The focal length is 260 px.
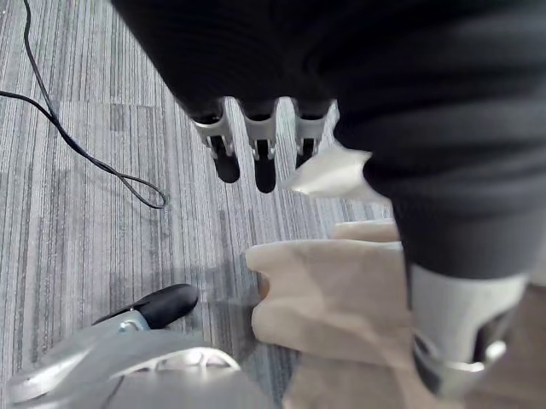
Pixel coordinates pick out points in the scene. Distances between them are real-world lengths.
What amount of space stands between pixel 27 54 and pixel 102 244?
479 mm

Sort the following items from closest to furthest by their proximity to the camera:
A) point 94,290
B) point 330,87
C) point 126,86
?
point 330,87
point 94,290
point 126,86

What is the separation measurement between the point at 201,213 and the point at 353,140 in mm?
596

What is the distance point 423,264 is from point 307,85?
57 mm

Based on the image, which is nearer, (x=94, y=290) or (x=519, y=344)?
(x=519, y=344)

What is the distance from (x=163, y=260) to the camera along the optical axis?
56.5 cm

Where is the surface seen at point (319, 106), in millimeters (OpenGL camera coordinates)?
(16, 44, -108)

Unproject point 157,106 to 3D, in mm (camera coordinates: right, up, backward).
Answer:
(-308, 263, -653)

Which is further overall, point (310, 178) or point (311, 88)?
point (310, 178)

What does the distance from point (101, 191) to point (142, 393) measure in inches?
21.24

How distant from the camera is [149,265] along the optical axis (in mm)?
553

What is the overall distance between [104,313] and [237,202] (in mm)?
355

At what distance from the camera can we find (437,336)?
74mm

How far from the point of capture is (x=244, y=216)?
65.4 centimetres

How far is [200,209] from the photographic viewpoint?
24.44 inches

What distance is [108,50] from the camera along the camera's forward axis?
0.65 meters

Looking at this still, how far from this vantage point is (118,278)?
0.53m

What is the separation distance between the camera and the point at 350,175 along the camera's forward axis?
0.14 meters

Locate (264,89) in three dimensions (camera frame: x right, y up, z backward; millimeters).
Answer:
(-5, 38, -81)

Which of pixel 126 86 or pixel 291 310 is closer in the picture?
pixel 291 310

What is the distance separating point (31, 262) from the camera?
0.49 metres

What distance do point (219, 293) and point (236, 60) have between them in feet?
1.89

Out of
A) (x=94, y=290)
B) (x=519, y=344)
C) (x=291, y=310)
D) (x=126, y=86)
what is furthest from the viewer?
(x=126, y=86)
